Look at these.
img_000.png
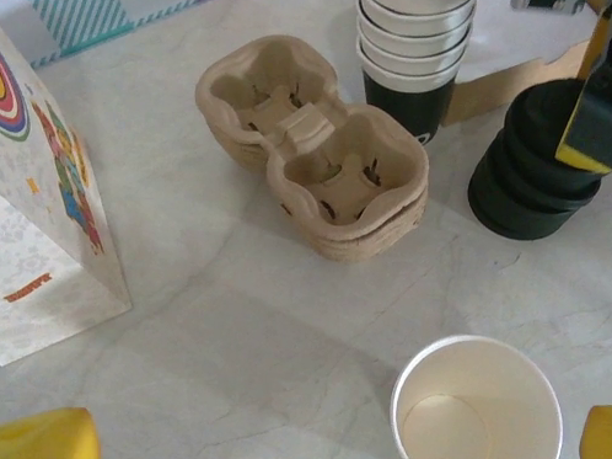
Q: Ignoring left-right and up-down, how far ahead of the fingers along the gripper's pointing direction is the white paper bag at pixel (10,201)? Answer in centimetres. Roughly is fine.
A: About 18 cm
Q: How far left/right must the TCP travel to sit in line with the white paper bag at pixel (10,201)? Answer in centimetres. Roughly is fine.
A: Left by 18 cm
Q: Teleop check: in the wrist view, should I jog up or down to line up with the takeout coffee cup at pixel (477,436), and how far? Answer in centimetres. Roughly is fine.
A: Down by 20 cm
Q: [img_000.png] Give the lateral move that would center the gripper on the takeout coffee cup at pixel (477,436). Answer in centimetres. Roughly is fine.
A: Right by 10 cm
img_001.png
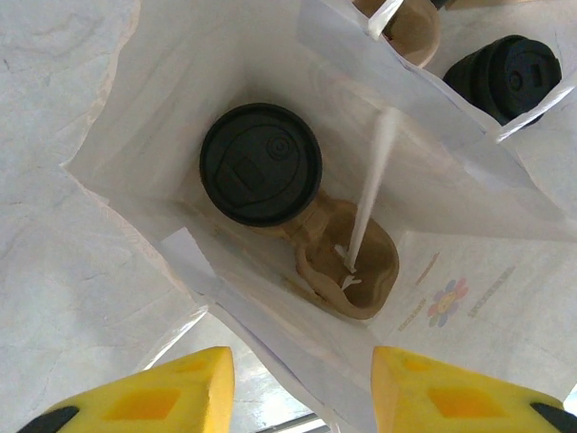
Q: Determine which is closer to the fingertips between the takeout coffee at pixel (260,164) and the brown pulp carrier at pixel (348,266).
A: The takeout coffee
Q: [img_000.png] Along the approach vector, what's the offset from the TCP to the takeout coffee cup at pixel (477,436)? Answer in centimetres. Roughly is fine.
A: About 18 cm
